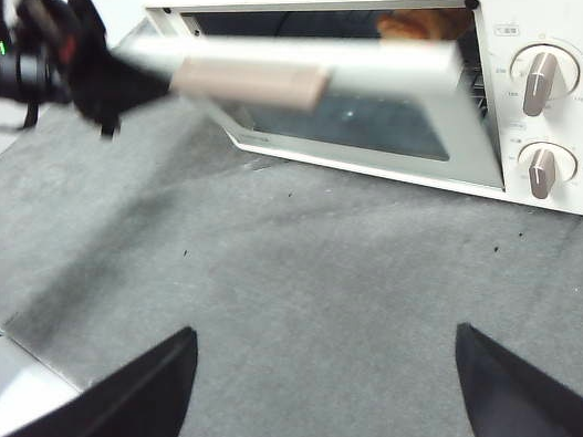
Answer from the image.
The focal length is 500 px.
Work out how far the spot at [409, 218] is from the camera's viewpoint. Looking through the camera, the spot at [409, 218] is about 43.8 cm away.
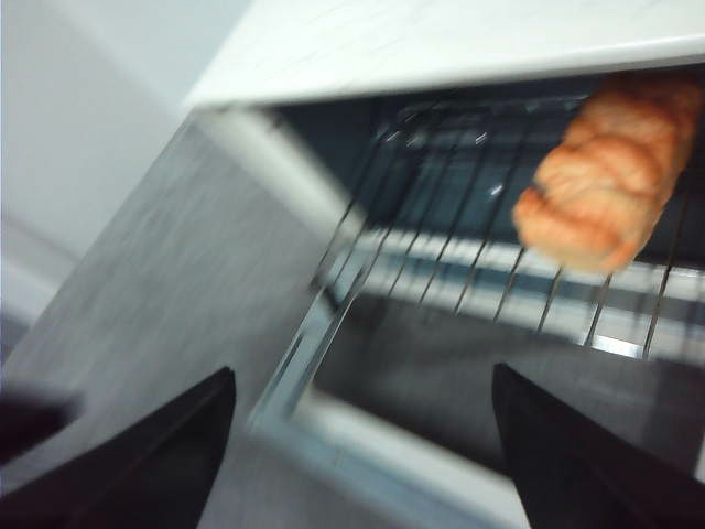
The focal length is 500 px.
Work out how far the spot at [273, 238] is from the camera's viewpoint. Looking through the camera, the spot at [273, 238] is about 51.8 cm away.
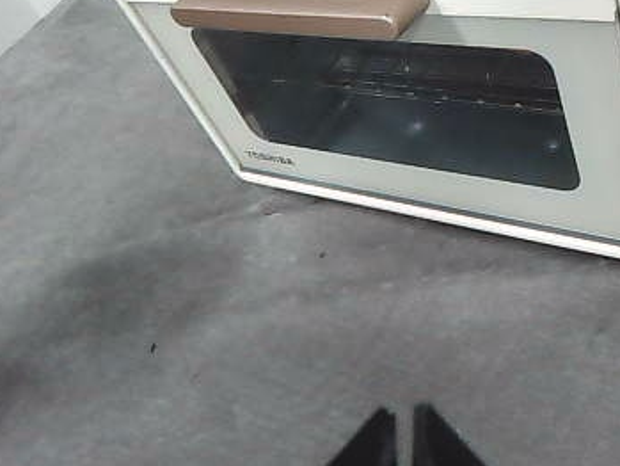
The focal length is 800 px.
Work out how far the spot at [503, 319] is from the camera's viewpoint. Looking through the camera, the spot at [503, 319] is about 43.4 cm away.
